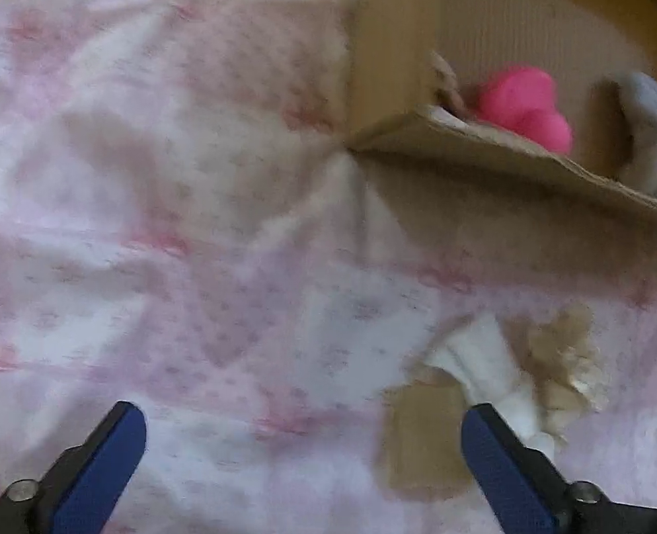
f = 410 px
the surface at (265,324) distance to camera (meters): 0.147
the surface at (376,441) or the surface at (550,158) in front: surface at (550,158)
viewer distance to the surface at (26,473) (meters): 0.098
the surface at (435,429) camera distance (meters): 0.145
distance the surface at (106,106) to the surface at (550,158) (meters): 0.158
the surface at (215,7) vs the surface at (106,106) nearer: surface at (106,106)
